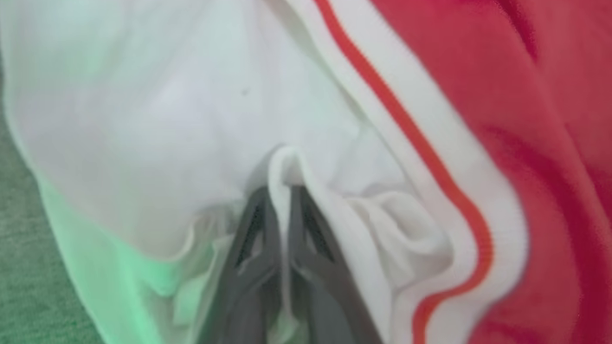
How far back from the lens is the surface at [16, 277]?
Roughly 9.3 centimetres.
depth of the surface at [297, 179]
Roughly 10.9 centimetres.
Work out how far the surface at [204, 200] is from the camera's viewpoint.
Roughly 10.1 centimetres.
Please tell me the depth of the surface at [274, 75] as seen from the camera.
Roughly 11.3 centimetres.
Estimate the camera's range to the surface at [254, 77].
Roughly 11.0 centimetres.
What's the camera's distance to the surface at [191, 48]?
Roughly 10.4 centimetres.
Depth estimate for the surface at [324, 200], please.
Roughly 10.6 centimetres.
